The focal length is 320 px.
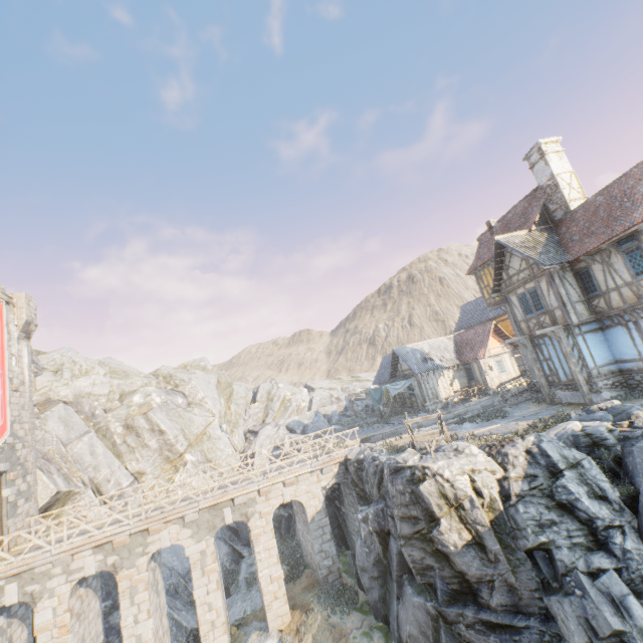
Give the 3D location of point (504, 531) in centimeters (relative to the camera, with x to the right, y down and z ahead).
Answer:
(585, 672, 1027)

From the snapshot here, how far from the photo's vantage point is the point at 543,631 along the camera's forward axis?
9180mm

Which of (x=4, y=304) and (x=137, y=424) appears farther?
(x=137, y=424)

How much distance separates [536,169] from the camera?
64.7ft

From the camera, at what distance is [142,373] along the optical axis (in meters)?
37.7

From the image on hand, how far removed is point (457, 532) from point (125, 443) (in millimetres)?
29148

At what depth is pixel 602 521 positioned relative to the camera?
918 centimetres

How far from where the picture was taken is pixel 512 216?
2241 centimetres

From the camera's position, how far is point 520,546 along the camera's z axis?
980cm

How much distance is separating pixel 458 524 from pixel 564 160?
2062 cm

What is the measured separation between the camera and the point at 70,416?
26.0 m

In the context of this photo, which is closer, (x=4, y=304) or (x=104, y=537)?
(x=104, y=537)

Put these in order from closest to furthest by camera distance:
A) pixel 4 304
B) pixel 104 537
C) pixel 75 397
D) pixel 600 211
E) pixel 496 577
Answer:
pixel 496 577, pixel 104 537, pixel 600 211, pixel 4 304, pixel 75 397

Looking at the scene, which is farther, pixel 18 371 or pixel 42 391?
pixel 42 391

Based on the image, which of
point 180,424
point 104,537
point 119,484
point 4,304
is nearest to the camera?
point 104,537

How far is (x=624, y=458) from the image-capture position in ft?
33.7

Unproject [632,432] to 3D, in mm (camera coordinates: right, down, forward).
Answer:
(10329, 3688, 10680)

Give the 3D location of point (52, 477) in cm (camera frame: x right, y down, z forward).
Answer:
(-1795, 1043, 2147)

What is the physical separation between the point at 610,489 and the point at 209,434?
32.3 meters

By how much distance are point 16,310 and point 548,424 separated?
2977 cm

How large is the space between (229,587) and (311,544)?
10.5m

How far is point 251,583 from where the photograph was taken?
21.3 m

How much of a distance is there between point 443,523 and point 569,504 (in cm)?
387
